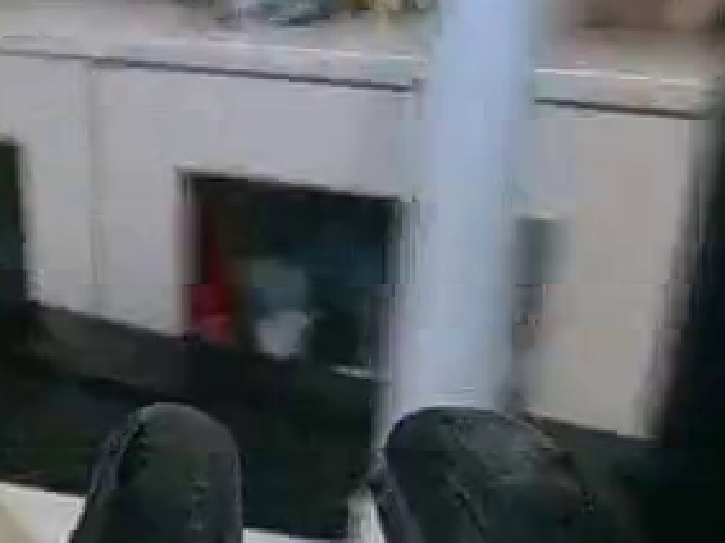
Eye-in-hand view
In this picture, how far from the camera is point (695,477)?
[A] 46 cm [B] 23 cm
A
How far off is point (700,513) from whoever took this picture?
[A] 23 cm [B] 43 cm [C] 12 cm
B
Which object has the greater depth, point (436,364) or point (96,408)?
[A] point (96,408) [B] point (436,364)
A
Roughly how far is point (700,513) from point (713,462) in the actual scene?
[A] 5 cm [B] 8 cm [C] 19 cm [D] 12 cm
A
